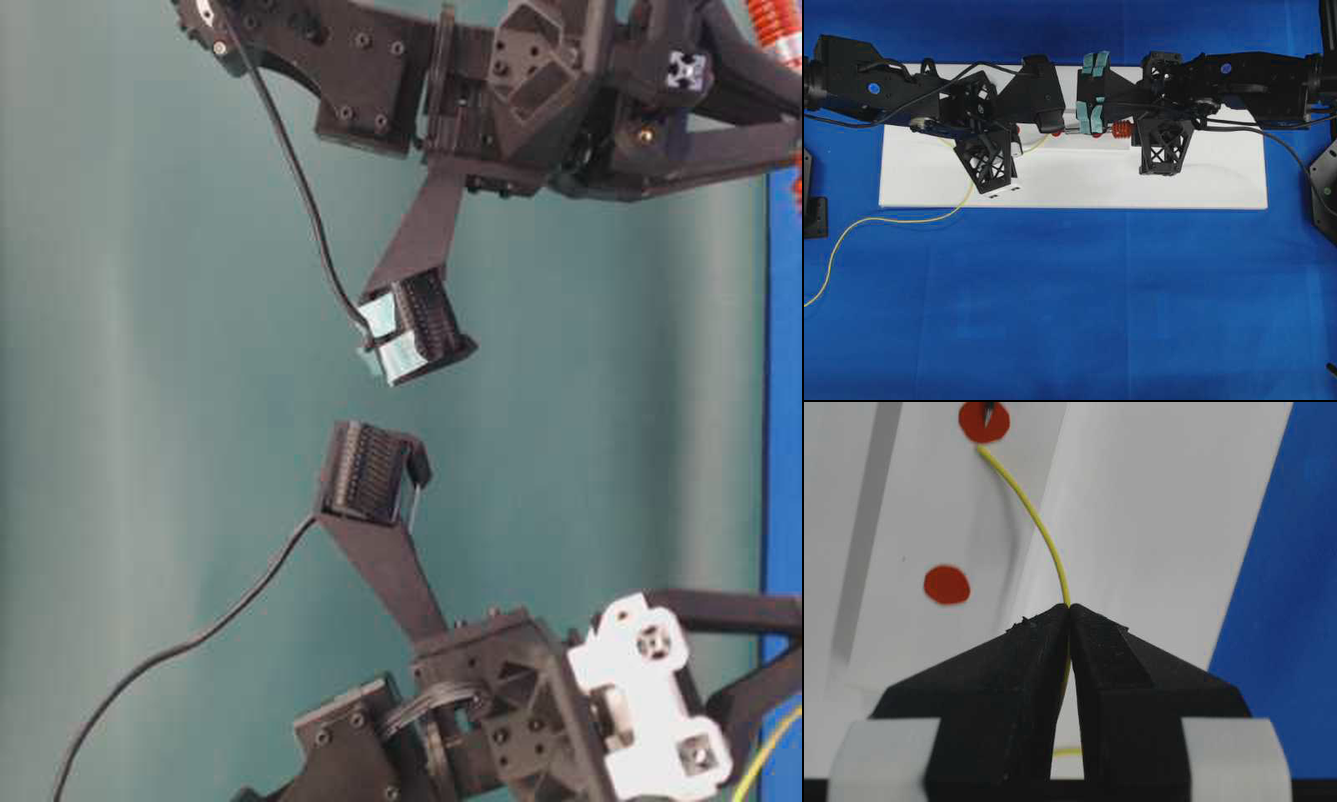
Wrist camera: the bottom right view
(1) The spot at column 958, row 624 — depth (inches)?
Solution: Somewhere near 7.8 in.
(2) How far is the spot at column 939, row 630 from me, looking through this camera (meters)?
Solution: I'd estimate 0.198 m.
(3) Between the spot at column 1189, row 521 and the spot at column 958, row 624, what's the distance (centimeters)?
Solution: They're about 10.1 cm apart.
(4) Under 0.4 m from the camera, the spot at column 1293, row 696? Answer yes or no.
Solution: Yes.
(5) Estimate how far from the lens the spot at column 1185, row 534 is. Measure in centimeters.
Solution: 21.8 cm.
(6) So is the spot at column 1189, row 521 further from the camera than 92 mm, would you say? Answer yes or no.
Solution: Yes.
